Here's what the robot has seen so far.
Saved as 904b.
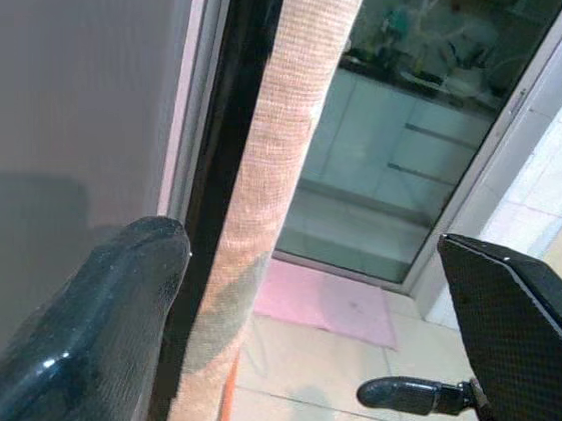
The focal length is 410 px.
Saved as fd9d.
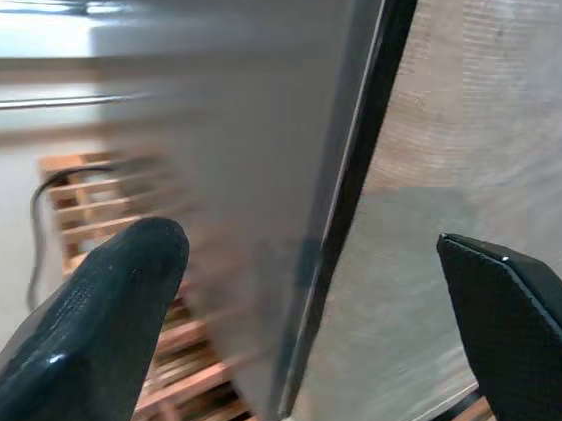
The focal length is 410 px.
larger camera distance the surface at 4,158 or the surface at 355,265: The surface at 4,158.
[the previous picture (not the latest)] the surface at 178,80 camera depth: 10.6 centimeters.
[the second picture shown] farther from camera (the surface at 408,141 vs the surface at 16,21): The surface at 16,21.
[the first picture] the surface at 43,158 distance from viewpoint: 10.6 centimeters.
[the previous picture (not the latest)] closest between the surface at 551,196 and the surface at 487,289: The surface at 487,289.
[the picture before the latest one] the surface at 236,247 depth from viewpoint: 11.9 centimeters.
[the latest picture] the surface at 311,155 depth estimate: 14.2 centimeters.
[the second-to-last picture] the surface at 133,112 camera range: 10.7 centimeters.
